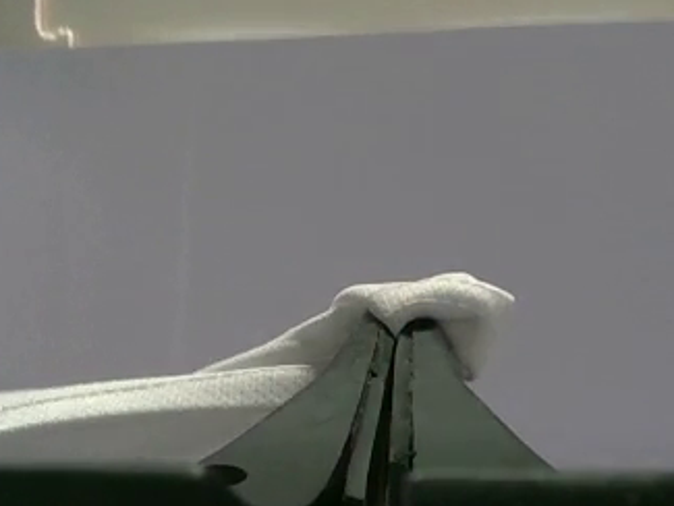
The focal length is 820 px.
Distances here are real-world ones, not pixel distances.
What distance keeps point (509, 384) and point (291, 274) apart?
249 millimetres

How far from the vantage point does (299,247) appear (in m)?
0.847

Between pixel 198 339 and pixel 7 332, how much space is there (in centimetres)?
25.0

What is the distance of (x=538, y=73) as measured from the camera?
75.2 centimetres

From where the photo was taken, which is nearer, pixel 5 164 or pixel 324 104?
pixel 324 104

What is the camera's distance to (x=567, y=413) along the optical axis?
0.743 metres

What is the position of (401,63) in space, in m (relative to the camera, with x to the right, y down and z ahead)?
(0.065, -0.189, 0.804)

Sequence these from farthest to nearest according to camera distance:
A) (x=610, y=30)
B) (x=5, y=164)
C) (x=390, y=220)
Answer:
1. (x=5, y=164)
2. (x=390, y=220)
3. (x=610, y=30)

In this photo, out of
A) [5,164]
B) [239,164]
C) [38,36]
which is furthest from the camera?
[38,36]

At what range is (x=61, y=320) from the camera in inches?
37.61

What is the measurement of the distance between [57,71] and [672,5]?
26.82 inches

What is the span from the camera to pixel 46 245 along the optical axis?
0.963 m

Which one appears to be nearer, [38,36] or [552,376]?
[552,376]

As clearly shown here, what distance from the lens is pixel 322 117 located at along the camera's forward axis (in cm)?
83.6

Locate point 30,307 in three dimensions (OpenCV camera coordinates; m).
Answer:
(-0.347, 0.062, 0.973)

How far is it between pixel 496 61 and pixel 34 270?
1.881 feet

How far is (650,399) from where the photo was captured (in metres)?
0.714

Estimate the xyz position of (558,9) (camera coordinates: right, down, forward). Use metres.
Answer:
(0.235, -0.259, 0.836)

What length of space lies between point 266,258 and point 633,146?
0.386 metres

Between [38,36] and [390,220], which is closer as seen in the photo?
[390,220]

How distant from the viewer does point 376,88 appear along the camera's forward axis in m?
0.814

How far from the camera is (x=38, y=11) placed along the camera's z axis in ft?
3.532

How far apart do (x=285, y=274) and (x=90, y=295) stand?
0.237 m
